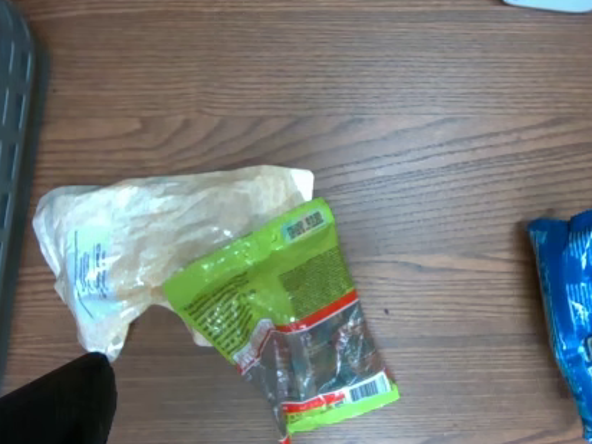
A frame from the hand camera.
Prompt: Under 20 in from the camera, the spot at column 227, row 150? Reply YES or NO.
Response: YES.

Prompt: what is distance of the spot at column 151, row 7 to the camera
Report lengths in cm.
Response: 40.6 cm.

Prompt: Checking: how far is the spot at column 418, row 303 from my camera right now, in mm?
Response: 403 mm.

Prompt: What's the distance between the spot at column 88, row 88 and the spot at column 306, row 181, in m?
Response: Approximately 0.198 m.

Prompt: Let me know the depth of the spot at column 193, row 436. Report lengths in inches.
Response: Estimated at 16.6 in.

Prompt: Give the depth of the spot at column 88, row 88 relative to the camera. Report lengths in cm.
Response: Roughly 41.2 cm from the viewpoint.

